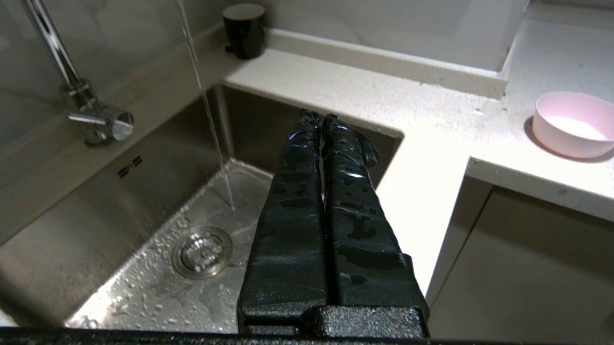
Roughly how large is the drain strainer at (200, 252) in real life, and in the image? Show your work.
Actual size ≈ 11.3 cm
Endpoints: (172, 252), (231, 252)
Size in the image = 231 − 172 = 59 px
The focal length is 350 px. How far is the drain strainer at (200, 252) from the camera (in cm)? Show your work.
Depth = focal length × actual size ÷ size in the image = 350 × 11.3 ÷ 59 = 67.0 cm
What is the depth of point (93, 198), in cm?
55.8
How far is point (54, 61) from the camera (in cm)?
48.7
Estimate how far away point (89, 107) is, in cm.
53.6
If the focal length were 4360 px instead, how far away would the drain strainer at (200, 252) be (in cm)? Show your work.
Depth = focal length × actual size ÷ size in the image = 4360 × 11.3 ÷ 59 = 835.1 cm
